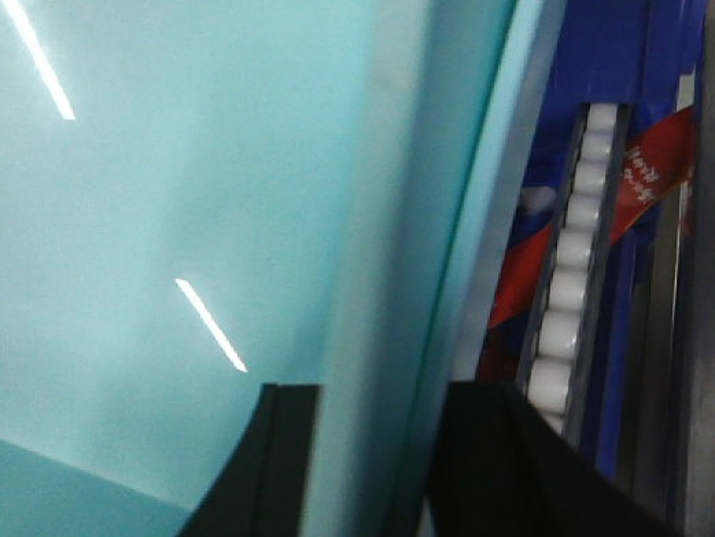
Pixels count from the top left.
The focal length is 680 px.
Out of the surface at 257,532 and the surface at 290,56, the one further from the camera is the surface at 290,56.
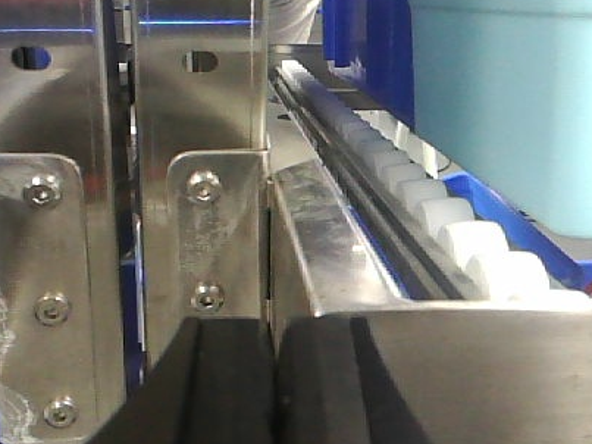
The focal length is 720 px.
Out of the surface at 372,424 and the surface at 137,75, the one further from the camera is the surface at 137,75.
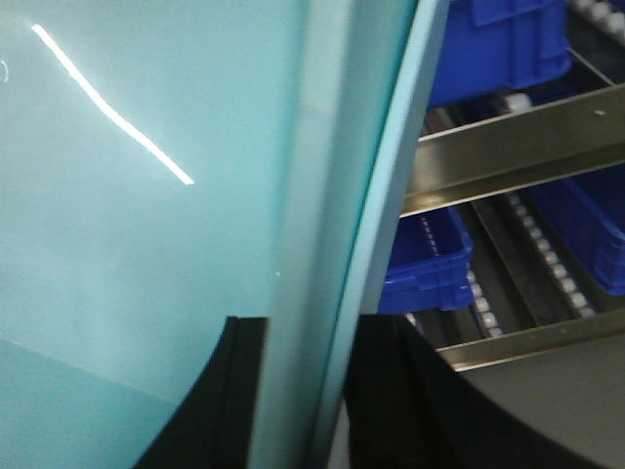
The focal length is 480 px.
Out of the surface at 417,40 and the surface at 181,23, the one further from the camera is the surface at 181,23.
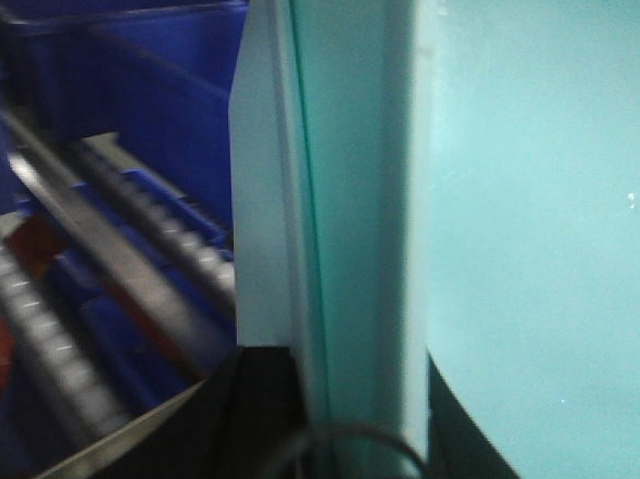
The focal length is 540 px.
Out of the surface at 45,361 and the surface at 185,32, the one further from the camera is the surface at 185,32.
